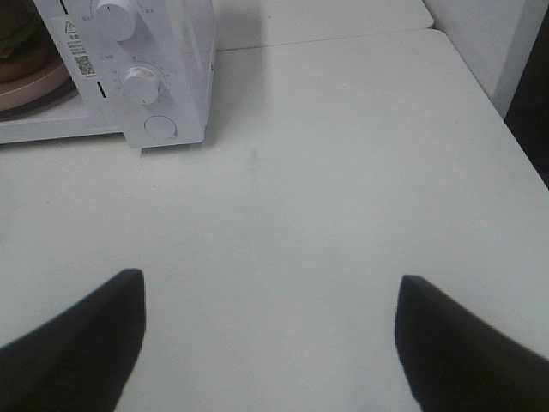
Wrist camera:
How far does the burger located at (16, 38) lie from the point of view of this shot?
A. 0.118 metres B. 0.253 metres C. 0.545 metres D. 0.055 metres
C. 0.545 metres
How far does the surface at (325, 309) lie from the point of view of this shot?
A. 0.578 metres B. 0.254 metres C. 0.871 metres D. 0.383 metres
D. 0.383 metres
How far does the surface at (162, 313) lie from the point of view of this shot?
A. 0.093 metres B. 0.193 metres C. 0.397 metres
C. 0.397 metres
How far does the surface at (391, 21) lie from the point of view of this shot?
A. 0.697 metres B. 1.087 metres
A. 0.697 metres
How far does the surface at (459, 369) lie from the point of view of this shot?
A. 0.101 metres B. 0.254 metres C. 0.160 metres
A. 0.101 metres
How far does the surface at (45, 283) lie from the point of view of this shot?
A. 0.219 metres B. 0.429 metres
B. 0.429 metres
